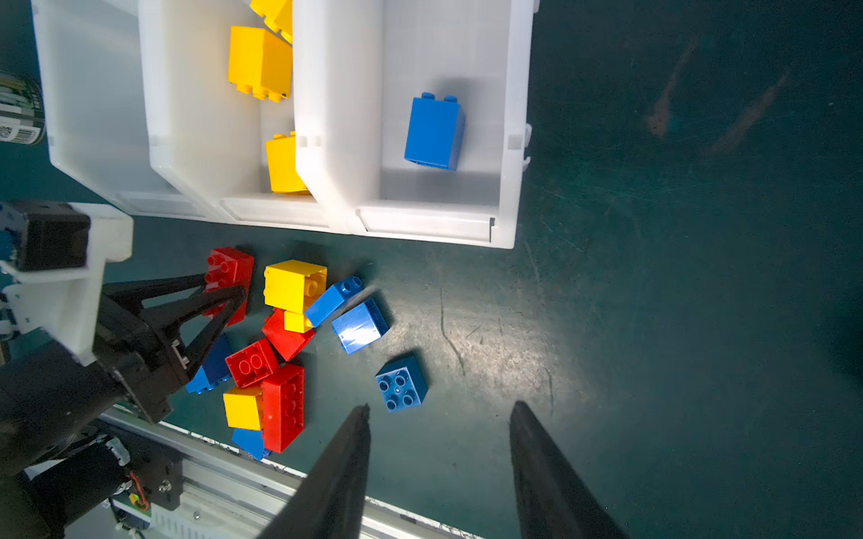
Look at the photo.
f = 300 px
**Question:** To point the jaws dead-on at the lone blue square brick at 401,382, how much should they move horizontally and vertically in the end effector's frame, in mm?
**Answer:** left by 23mm / down by 113mm

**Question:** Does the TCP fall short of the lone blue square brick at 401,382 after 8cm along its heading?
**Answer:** yes

